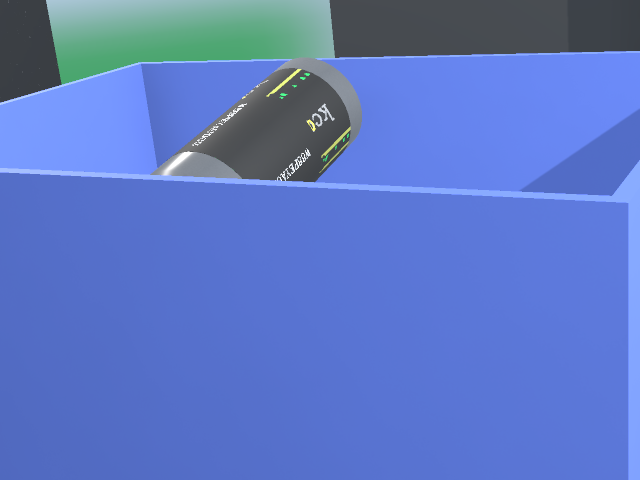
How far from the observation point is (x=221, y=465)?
39.3cm

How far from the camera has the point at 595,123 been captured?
0.53m

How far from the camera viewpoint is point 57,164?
603 mm

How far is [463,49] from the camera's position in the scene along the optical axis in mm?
761

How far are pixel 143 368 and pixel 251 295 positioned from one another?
0.224 ft

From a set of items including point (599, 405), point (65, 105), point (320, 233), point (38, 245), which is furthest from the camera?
point (65, 105)

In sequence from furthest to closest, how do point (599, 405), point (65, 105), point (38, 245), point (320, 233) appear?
point (65, 105)
point (38, 245)
point (320, 233)
point (599, 405)

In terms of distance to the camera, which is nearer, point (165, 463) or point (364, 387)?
point (364, 387)

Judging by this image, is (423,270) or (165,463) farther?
(165,463)

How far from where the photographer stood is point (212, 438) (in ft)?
1.28

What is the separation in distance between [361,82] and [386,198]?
0.942 feet

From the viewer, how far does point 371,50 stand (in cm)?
80.9

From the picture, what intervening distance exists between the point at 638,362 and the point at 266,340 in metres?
0.13

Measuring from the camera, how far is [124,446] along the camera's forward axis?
41.7 centimetres

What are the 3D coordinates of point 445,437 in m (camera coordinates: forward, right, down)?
(0.337, 0.043, 0.068)

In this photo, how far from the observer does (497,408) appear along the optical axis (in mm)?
323

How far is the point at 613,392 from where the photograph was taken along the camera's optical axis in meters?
0.30

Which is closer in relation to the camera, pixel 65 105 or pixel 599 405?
pixel 599 405

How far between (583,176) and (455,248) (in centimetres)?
26.0

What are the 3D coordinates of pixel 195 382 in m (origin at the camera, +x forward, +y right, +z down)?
(0.385, -0.049, 0.056)

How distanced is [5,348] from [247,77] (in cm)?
26.5

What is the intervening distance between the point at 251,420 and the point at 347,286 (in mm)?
77

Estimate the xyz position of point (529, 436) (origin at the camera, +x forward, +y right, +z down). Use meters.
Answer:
(0.321, 0.068, 0.064)
